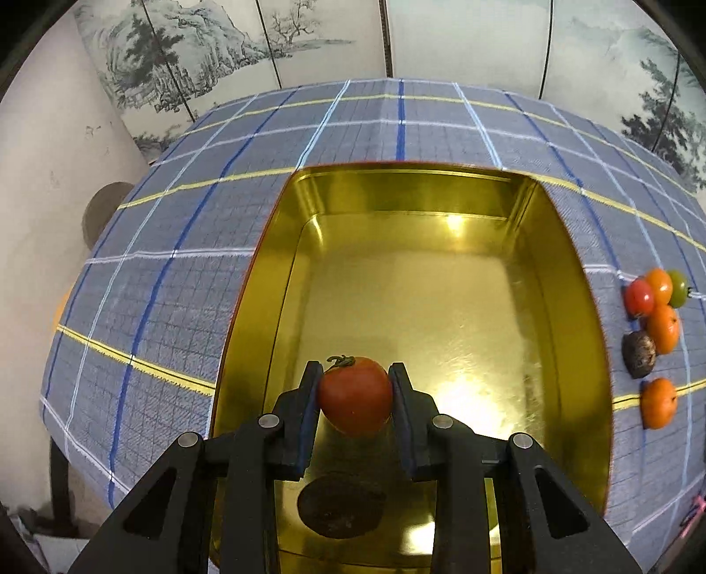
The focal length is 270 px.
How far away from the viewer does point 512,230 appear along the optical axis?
0.179m

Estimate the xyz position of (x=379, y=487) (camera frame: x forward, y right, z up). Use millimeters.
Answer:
(98, 11, -83)

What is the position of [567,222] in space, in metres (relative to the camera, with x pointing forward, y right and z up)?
(0.181, 0.192, 0.069)

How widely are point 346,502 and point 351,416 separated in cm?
4.2

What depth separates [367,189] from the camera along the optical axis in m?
0.179

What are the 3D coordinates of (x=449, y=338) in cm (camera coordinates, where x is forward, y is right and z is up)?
(14.9, 5.6, -2.3)

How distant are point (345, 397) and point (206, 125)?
0.562 m

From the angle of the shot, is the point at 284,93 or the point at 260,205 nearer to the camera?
the point at 260,205

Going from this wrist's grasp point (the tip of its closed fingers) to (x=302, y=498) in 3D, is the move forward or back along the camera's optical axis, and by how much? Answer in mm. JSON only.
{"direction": "back", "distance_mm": 39}

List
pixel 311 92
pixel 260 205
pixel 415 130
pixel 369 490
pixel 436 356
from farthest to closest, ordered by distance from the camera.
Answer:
pixel 311 92 → pixel 415 130 → pixel 260 205 → pixel 436 356 → pixel 369 490

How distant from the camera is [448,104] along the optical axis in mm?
309

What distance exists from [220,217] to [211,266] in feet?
0.203

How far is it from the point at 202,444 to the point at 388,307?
12.6 centimetres

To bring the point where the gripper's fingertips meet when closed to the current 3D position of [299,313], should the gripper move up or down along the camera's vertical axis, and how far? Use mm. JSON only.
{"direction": "up", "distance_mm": 25}

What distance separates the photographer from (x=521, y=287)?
0.158 meters

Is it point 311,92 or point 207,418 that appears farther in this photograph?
point 311,92

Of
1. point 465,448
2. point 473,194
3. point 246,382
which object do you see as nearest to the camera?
point 465,448

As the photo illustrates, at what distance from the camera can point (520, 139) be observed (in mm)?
251

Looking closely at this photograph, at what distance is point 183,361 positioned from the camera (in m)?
0.161

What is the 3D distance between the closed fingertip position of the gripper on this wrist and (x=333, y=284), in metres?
0.064

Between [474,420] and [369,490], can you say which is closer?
[369,490]

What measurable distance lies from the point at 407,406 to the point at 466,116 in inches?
14.71

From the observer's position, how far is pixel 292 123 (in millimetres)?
316

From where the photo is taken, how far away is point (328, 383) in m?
0.098

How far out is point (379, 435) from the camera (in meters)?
0.128

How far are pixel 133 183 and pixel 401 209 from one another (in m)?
1.745

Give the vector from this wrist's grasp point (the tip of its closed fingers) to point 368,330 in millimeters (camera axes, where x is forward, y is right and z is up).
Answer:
(27, 9, 16)
